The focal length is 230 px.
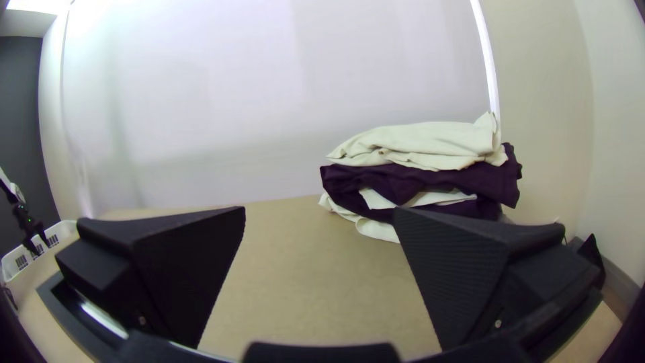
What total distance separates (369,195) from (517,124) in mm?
664

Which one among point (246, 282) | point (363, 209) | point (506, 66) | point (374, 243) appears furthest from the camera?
point (506, 66)

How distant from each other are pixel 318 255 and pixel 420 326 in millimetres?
188

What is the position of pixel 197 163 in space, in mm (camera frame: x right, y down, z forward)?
(-403, 30, 666)

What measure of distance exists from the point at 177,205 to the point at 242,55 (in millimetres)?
564

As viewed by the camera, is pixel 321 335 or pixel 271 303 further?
pixel 271 303

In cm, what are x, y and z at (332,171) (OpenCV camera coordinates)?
(1.5, 2.8, 39.1)

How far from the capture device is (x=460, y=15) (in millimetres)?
540

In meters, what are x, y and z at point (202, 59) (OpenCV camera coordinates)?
(-0.371, -0.292, 0.598)

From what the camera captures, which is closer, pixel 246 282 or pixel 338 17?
pixel 246 282

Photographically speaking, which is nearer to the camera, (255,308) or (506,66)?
(255,308)

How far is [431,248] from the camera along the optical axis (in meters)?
0.070

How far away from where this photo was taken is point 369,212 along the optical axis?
0.352m

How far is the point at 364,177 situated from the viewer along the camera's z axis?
0.346 meters

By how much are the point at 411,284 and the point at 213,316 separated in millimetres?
241

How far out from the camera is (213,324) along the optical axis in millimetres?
192

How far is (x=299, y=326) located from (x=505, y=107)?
0.809 meters

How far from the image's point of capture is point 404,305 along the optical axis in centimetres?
19.7

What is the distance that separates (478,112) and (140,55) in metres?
1.182

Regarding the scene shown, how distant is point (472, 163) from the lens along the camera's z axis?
243 millimetres

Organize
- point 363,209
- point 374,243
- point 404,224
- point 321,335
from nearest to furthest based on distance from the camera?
point 404,224 → point 321,335 → point 374,243 → point 363,209

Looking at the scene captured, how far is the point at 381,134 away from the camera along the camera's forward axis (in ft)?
1.226

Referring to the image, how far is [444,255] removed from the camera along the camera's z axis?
0.063 m
